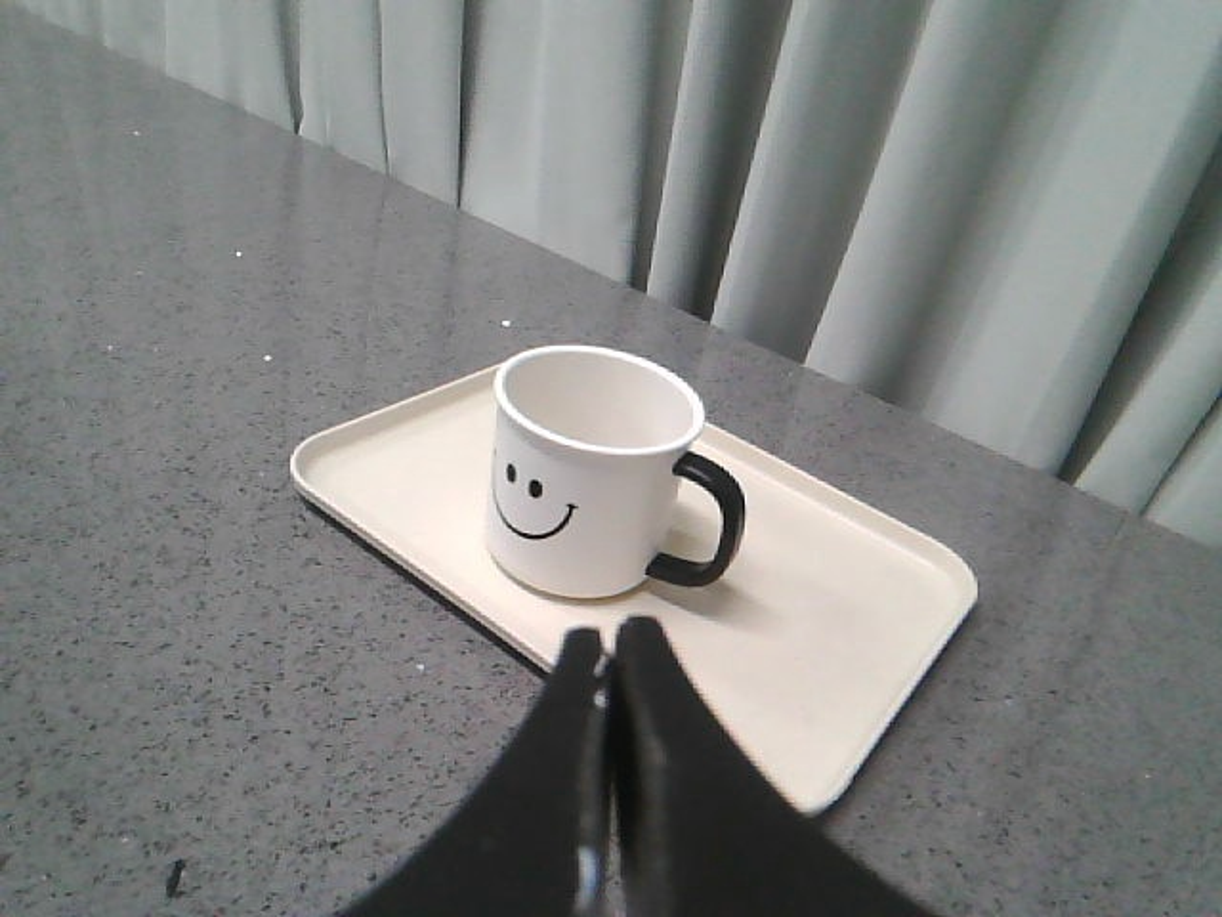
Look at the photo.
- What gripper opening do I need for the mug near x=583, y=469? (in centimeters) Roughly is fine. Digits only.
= 10
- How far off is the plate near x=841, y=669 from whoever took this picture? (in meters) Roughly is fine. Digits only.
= 0.42
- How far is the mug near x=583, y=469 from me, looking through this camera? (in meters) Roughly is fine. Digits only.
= 0.38
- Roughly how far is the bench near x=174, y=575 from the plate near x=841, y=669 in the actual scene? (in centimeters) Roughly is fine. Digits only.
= 29
